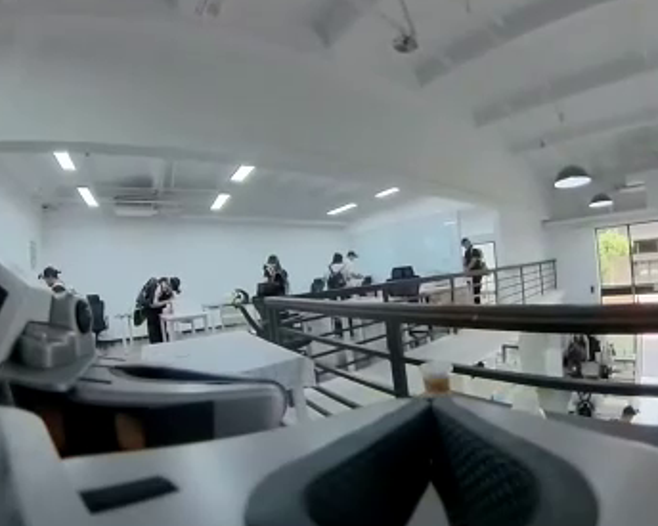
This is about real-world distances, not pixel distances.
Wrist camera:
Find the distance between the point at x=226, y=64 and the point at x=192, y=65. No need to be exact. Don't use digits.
Thirty centimetres.
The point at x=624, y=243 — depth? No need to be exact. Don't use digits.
Four hundred centimetres.
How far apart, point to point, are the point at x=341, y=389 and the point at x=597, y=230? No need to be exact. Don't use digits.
Six hundred twenty-three centimetres.
